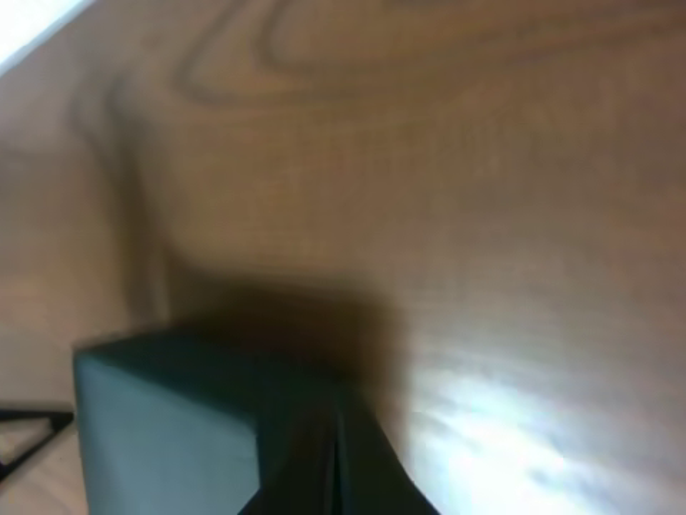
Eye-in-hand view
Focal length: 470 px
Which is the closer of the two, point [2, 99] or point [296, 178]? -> point [296, 178]
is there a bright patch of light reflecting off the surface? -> yes, there's a bright glare on it.
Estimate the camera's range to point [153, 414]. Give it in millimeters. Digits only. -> 261
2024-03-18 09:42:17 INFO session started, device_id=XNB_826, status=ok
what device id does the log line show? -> XNB_826
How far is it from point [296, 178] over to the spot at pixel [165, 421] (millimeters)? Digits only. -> 162
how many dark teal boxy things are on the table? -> just one
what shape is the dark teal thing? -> it's boxy, with flat sides and straight edges.
